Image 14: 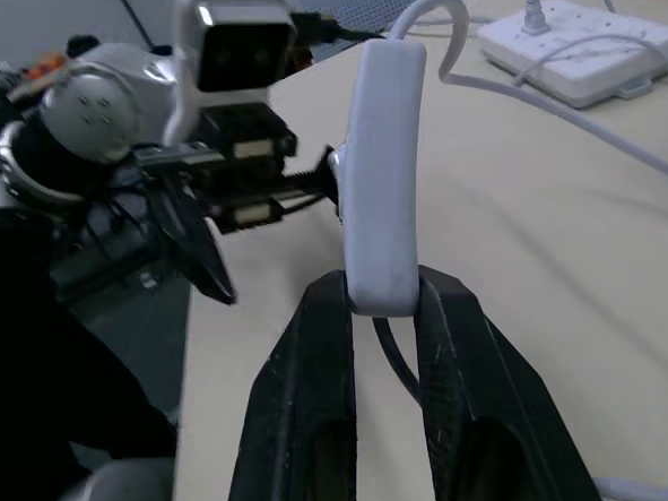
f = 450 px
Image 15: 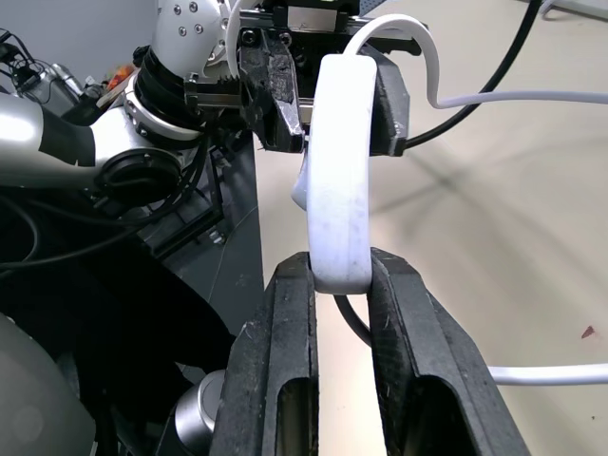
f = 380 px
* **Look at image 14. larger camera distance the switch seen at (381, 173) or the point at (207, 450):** the point at (207, 450)
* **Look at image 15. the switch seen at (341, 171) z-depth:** 8.5 cm
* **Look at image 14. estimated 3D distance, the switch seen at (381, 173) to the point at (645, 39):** 35.9 cm
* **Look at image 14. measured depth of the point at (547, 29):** 39.6 cm
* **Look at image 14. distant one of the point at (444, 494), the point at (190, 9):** the point at (190, 9)
